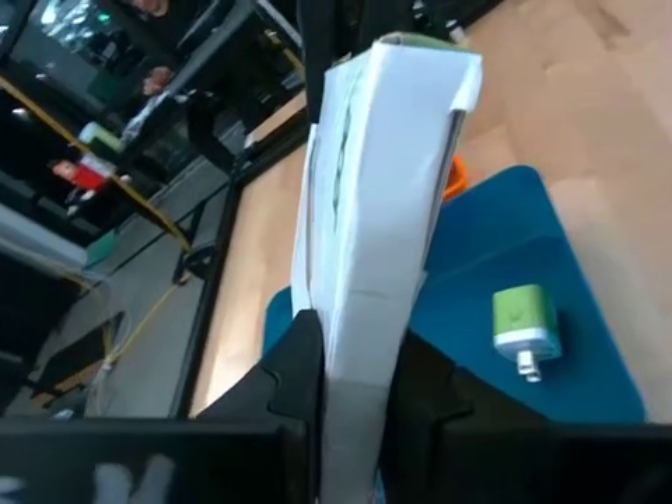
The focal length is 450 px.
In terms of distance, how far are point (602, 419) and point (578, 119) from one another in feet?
0.788

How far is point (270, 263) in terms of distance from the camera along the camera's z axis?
1.993 ft

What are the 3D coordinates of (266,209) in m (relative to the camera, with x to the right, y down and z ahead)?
(-0.110, -0.067, 0.707)

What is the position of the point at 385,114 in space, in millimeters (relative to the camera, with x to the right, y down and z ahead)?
(7, -19, 63)

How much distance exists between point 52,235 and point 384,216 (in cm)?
479.2

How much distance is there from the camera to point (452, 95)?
6.2cm

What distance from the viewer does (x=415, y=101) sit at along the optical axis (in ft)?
0.204

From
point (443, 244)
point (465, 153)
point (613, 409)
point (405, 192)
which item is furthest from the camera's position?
point (465, 153)

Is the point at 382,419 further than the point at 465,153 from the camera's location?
No

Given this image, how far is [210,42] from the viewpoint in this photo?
1011 mm

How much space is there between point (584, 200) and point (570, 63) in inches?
6.27

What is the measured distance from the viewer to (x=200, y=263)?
709 millimetres

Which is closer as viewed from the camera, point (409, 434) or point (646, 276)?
point (409, 434)

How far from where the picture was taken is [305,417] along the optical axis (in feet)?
0.196

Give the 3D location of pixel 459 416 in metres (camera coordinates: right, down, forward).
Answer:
(0.017, 0.022, 0.062)

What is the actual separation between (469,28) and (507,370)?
1.459 feet

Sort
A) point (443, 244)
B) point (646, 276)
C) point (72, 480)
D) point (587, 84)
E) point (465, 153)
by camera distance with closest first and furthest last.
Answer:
point (72, 480), point (646, 276), point (443, 244), point (587, 84), point (465, 153)

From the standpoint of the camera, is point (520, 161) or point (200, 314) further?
point (200, 314)

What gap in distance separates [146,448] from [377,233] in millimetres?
44

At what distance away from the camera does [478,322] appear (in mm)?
345

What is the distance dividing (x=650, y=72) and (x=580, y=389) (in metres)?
0.252

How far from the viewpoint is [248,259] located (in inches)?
25.93

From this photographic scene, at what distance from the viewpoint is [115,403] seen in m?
2.752
